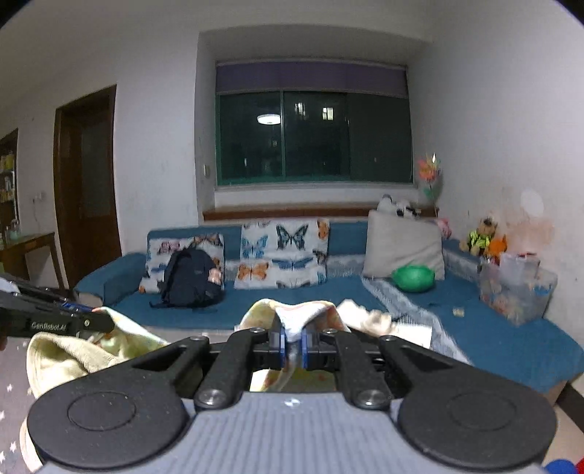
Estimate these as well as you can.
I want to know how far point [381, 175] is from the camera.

About 263.9 centimetres.

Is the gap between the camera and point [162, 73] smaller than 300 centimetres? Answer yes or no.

Yes.

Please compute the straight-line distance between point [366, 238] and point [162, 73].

About 212.3 centimetres.

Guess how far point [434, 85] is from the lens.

About 188.5 centimetres.

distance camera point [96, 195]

About 218.0 centimetres.

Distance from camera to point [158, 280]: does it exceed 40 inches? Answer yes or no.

Yes.

